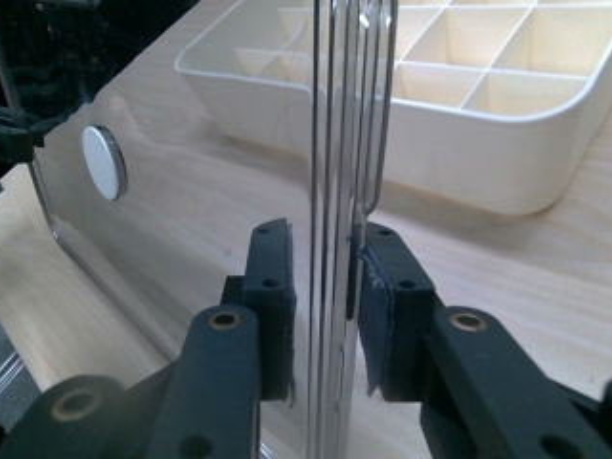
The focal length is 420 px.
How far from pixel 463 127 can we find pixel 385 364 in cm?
14.8

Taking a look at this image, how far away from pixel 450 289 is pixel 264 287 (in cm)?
16.9

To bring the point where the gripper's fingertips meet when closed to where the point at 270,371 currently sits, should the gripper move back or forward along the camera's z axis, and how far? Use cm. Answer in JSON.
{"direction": "back", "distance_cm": 3.3}

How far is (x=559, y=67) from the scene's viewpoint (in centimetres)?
28.0

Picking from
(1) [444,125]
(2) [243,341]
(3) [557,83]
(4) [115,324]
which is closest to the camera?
(2) [243,341]

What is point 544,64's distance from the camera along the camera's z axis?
11.17 inches

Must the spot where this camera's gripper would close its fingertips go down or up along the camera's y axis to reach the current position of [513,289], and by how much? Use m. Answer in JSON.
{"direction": "down", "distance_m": 0.024}

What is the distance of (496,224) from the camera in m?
0.236

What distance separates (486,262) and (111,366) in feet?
0.787

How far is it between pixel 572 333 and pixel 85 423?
0.671ft

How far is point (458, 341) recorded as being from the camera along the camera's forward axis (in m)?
0.067

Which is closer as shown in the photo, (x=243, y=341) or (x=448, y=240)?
(x=243, y=341)

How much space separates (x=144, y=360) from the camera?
0.263m

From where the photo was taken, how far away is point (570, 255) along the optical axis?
213 mm

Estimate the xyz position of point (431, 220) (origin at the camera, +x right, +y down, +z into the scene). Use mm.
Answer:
(74, -5, 252)

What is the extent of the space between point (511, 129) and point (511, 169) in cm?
2.8

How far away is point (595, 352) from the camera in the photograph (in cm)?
18.4

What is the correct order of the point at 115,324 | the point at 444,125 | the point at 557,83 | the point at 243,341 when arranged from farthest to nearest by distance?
the point at 115,324 → the point at 557,83 → the point at 444,125 → the point at 243,341

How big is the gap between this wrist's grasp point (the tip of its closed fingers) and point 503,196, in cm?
14.8

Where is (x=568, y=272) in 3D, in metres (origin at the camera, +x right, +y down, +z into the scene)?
(0.128, 0.021, 0.208)

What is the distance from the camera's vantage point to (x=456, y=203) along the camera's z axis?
253 millimetres

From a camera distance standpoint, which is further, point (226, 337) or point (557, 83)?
point (557, 83)

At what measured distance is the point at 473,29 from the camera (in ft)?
0.965

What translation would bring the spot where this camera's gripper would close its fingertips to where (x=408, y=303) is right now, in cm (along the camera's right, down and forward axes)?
(1.5, 0.7, -3.7)

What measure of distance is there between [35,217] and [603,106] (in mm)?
491

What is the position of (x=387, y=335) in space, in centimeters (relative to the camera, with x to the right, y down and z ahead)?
(1.5, 2.0, 7.8)
